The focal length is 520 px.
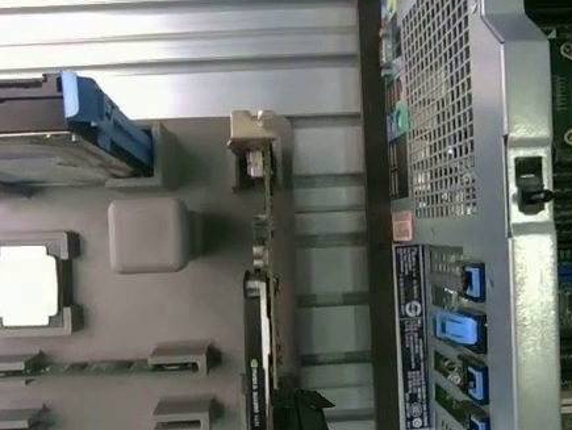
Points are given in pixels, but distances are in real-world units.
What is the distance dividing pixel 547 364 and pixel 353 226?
0.603 feet

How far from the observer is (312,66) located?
353 millimetres

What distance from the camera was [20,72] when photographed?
1.124 ft

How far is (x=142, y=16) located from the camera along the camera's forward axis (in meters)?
0.348

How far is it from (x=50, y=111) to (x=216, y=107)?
16.9cm

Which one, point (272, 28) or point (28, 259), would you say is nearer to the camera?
point (28, 259)

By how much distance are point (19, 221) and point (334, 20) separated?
0.809 ft

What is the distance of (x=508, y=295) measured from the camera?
18.2 cm

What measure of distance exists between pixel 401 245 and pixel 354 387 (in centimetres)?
10.3

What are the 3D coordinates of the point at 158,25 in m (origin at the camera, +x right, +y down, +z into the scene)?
(-0.085, -0.125, 0.348)

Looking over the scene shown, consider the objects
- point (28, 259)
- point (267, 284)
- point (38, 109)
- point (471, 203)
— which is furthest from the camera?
point (28, 259)

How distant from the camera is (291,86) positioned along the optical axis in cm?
35.2

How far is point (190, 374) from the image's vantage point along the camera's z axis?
0.310 metres

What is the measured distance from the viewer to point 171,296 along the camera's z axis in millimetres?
338

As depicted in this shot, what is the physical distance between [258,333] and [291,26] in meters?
0.207

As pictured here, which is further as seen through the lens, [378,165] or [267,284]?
[378,165]

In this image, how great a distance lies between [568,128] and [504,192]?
19.3cm

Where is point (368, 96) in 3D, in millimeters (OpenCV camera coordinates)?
(53, -75, 336)

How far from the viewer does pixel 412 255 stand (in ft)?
1.095

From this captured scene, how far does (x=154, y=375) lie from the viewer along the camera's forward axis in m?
0.308

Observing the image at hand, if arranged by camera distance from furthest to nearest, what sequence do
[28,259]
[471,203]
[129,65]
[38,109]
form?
[129,65]
[28,259]
[471,203]
[38,109]

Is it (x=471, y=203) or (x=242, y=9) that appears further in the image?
(x=242, y=9)

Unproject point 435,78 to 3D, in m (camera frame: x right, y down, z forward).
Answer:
(0.071, -0.064, 0.251)
